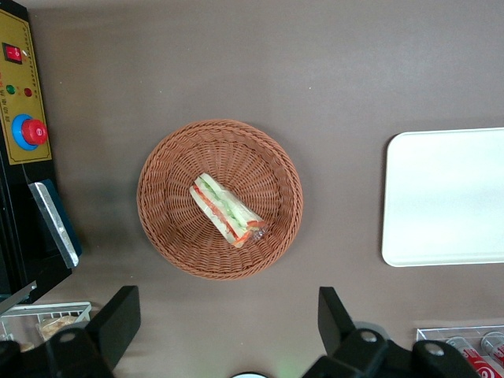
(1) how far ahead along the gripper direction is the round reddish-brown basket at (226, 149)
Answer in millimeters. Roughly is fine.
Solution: 406mm
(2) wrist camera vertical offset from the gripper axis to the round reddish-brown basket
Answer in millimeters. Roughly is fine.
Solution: 66mm up
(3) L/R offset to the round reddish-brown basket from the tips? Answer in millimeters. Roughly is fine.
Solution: 36mm left
